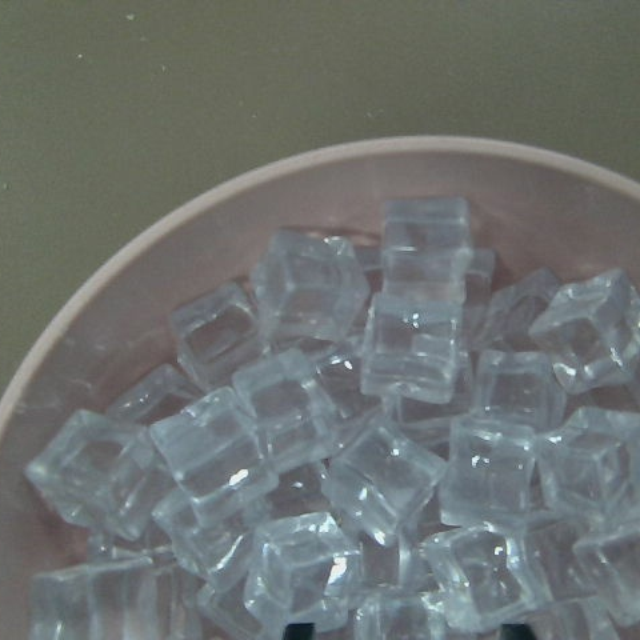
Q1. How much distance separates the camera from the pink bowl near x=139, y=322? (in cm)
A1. 15.8 cm

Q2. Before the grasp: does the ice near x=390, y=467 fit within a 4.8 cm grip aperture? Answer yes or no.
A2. yes

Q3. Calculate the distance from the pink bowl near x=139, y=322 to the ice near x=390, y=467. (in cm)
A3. 7.5 cm

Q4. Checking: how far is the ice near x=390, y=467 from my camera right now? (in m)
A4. 0.165 m

